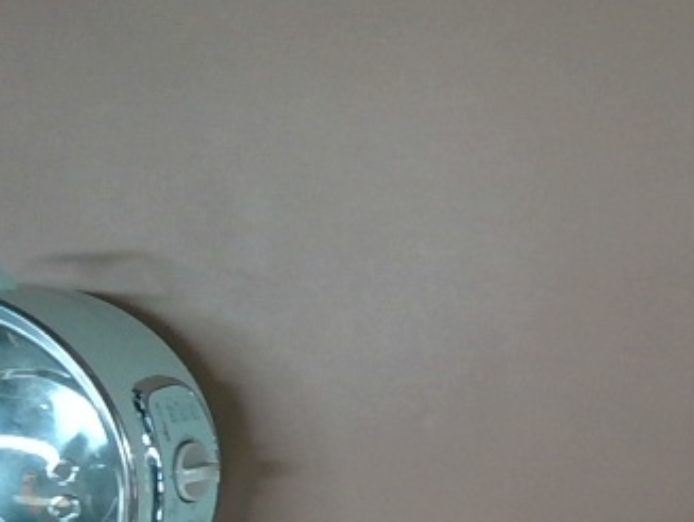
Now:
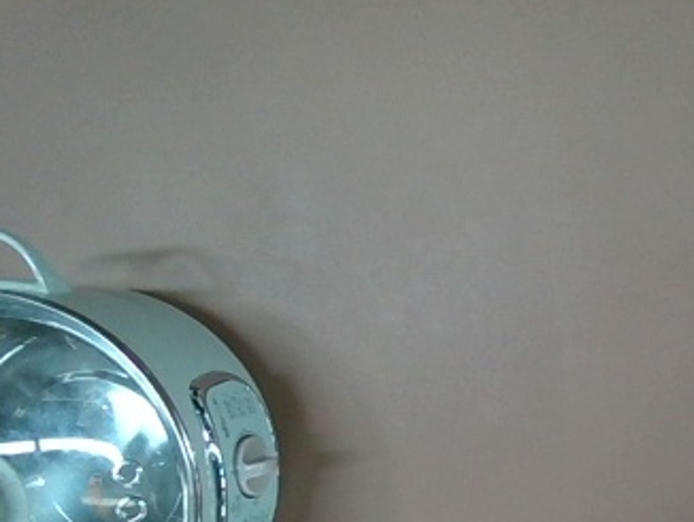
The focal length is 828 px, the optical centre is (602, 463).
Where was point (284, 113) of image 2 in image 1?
[244, 128]
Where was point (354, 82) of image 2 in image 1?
[315, 101]
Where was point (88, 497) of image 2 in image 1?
[20, 495]
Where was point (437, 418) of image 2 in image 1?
[381, 433]
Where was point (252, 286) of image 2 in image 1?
[202, 294]
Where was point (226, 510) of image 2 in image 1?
[162, 514]
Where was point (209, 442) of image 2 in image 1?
[149, 445]
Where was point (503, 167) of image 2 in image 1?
[457, 192]
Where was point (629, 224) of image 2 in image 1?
[576, 254]
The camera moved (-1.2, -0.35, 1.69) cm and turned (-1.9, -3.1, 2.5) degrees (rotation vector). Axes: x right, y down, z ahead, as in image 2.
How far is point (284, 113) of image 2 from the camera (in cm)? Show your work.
In image 1: (244, 128)
Lens distortion: small
With the camera's turn undone = (244, 128) rotated by (1.9, 3.1, -2.5) degrees = (277, 118)
Disparity in x = 277 - 284 = -7 px, too small to triangulate
Depth by eye ≈ 57.9 cm
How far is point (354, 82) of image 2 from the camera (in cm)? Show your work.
In image 1: (315, 101)
Lens distortion: small
With the camera's turn undone = (315, 101) rotated by (1.9, 3.1, -2.5) degrees = (345, 87)
Disparity in x = 345 - 354 = -9 px, too small to triangulate
Depth by eye ≈ 57.5 cm
